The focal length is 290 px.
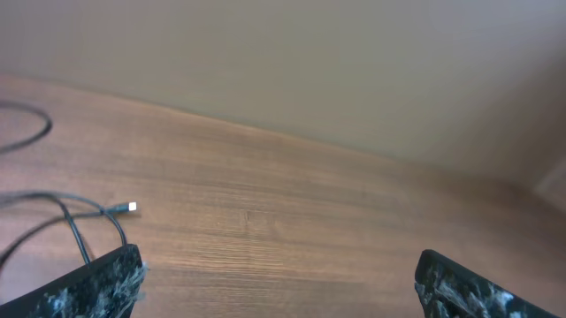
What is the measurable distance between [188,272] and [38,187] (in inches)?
7.68

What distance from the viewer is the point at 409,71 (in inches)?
24.46

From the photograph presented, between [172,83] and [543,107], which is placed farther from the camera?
[543,107]

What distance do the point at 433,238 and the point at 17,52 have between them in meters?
0.78

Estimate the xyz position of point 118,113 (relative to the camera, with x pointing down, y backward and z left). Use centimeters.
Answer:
(-8.1, -49.8, 28.9)

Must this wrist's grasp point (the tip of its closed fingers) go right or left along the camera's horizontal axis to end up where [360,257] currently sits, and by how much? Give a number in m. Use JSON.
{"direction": "right", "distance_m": 0.103}

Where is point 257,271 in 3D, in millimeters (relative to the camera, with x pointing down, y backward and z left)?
(121, -309, 28)

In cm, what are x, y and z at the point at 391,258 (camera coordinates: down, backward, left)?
(13.7, -39.8, -15.0)

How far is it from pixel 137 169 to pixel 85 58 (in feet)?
0.93

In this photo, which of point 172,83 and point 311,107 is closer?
point 172,83

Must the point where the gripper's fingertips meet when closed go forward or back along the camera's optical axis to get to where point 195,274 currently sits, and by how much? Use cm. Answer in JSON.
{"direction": "forward", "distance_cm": 18.8}

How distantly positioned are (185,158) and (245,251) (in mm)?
194

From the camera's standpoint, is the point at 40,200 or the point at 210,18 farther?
the point at 210,18

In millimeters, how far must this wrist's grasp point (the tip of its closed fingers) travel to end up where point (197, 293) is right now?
210

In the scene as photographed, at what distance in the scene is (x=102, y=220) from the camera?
30.2cm

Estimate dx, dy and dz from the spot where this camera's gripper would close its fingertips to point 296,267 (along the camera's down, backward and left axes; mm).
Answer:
(90, -236, -16)

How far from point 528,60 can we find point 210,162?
0.74m

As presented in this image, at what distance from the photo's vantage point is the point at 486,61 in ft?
2.08

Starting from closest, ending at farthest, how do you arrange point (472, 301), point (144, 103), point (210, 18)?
point (472, 301) → point (210, 18) → point (144, 103)

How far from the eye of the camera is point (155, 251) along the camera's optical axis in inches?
11.46

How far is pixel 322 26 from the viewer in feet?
1.80

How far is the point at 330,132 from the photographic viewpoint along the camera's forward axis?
2.212 feet

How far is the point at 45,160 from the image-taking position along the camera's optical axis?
34.9 cm

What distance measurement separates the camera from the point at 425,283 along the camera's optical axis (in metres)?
0.09

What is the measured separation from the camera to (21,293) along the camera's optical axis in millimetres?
222

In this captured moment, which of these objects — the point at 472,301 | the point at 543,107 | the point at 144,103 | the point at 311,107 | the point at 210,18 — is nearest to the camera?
the point at 472,301

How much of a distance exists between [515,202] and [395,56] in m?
0.51
